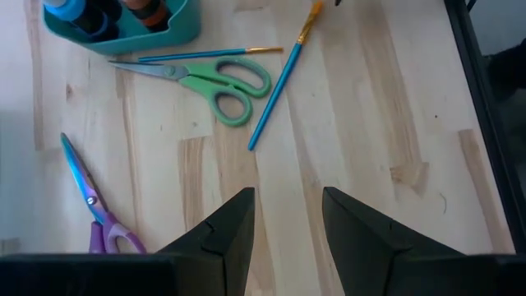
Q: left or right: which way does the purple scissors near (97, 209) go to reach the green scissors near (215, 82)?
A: Right
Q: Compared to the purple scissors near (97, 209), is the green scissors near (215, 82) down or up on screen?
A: Up
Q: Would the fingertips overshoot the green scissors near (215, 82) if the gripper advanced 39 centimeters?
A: Yes
